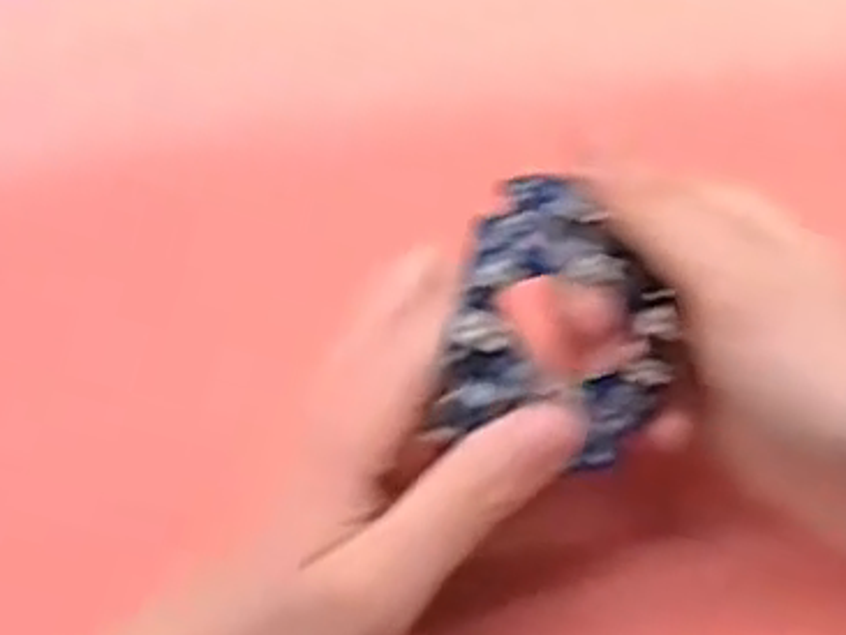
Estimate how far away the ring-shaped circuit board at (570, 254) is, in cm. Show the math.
Edge pixels: (574, 181), (574, 471)
Real span ≈ 6.7 cm
Span in the image = 471 − 181 = 290 px
Focal length ≈ 1290 px
Depth = focal length × real span / span in the image = 1290 × 6.7 / 290 = 29.8 cm
